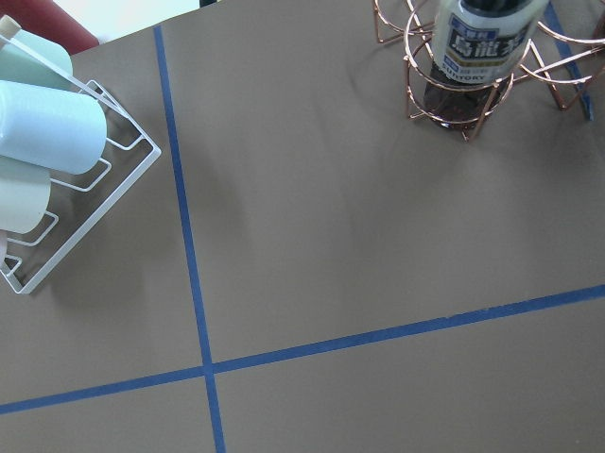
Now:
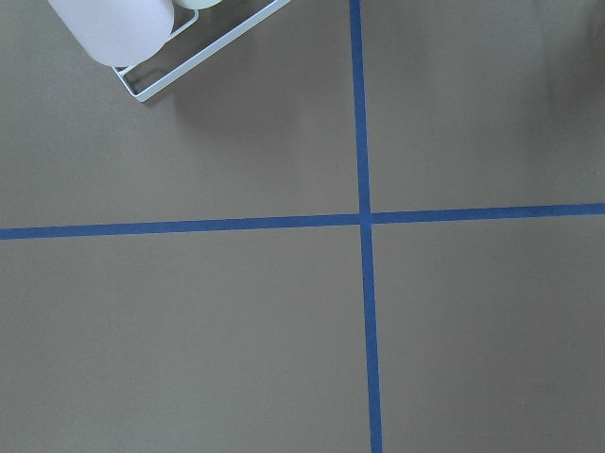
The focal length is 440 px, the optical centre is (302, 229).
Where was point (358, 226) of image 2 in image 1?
[203, 378]
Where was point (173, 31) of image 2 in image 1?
[42, 231]
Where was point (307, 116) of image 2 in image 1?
[152, 283]
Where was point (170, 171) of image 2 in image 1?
[52, 349]
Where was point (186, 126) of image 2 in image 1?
[61, 309]
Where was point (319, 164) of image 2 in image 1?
[165, 325]
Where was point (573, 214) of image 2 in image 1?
[393, 338]
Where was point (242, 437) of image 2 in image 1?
out of view
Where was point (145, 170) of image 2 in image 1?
[34, 351]
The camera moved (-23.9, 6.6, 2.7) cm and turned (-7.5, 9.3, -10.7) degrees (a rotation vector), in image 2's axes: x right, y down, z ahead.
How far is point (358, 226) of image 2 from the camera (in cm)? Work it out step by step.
Match in image 1: (203, 378)
Lens distortion: small
Corrected for the turn = (203, 378) rotated by (7.5, -9.3, 10.7) degrees = (108, 295)
Shift in x = 108 − 358 = -250 px
Pixels from centre = 108 − 302 = -194 px
Depth = (focal length × move right − pixels from centre × move ahead) / shift = (440 × (-23.9) − (-194) × 2.7) / (-250) = (-10516 − (-523.8)) / (-250) = -9992.2 / (-250) = 40.0 cm
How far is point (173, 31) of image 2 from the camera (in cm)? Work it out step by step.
Match in image 1: (42, 231)
Lens distortion: small
Corrected for the turn = (42, 231) rotated by (7.5, -9.3, 10.7) degrees = (-60, 107)
Shift in x = -60 − 173 = -233 px
Pixels from centre = -60 − 302 = -362 px
Depth = (focal length × move right − pixels from centre × move ahead) / shift = (440 × (-23.9) − (-362) × 2.7) / (-233) = (-10516 − (-977.4)) / (-233) = -9538.6 / (-233) = 40.9 cm
